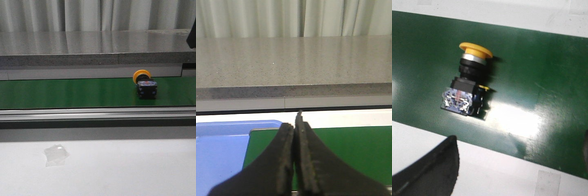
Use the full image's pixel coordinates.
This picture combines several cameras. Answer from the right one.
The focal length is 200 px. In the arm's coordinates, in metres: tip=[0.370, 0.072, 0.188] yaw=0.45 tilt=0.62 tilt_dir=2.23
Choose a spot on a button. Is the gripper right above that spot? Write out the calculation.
Button: at (467, 79)
Where the gripper would land: (538, 146)
Gap right in the image ≈ -0.071 m
Gap up in the image ≈ 0.071 m
Image right, in the arm's axes = (cos(yaw), sin(yaw)) = (cos(0.45), sin(0.45)) = (0.900, 0.435)
Image up, in the arm's axes = (-sin(yaw), cos(yaw)) = (-0.435, 0.900)
Move = gap right × image right + gap up × image up = -0.071 × (0.900, 0.435) + 0.071 × (-0.435, 0.900) = (-0.095, 0.033) m
New position = tip + move = (0.370, 0.072) + (-0.095, 0.033) = (0.275, 0.105) m
Distance to move = √((-0.095)² + 0.033²) = 0.101 m
Lined up (within 0.02 m)? 0.101 ≥ 0.02, so no
